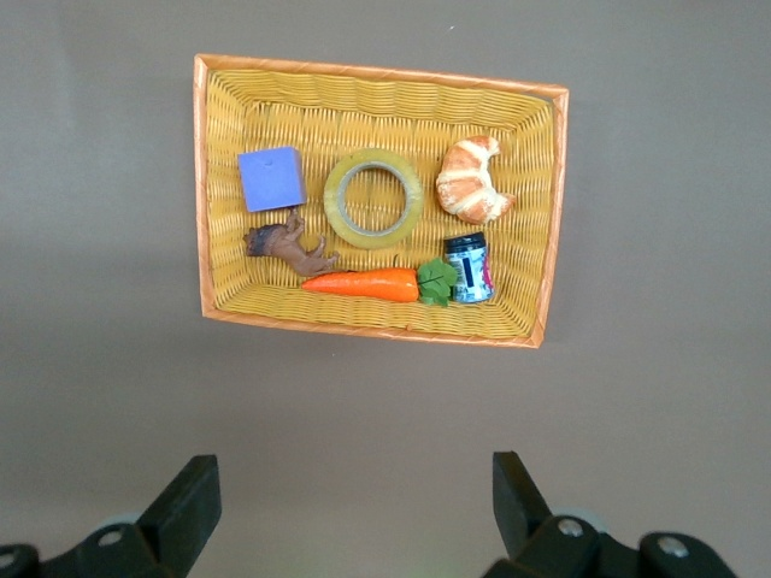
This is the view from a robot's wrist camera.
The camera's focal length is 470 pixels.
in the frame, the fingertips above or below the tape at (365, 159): below
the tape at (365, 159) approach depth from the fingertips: 0.370 metres
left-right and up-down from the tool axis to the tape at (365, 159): left 0.011 metres, up 0.163 metres
